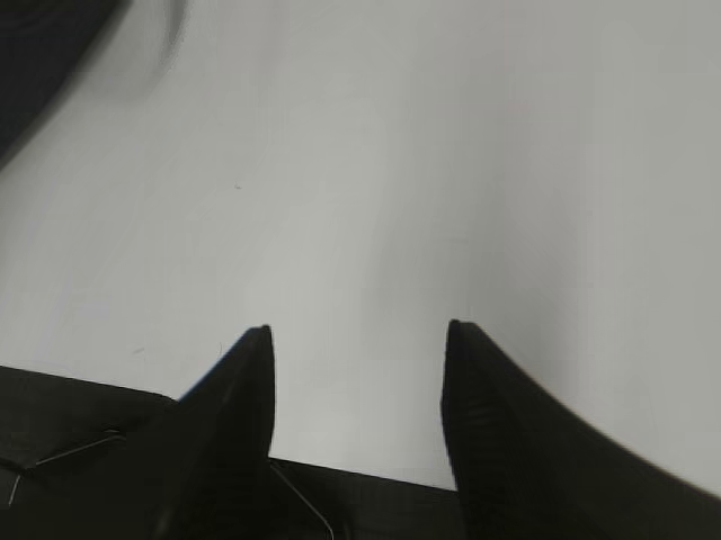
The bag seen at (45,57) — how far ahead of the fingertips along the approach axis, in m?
0.297 m
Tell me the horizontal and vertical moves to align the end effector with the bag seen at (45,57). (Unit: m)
left 0.202 m and up 0.036 m
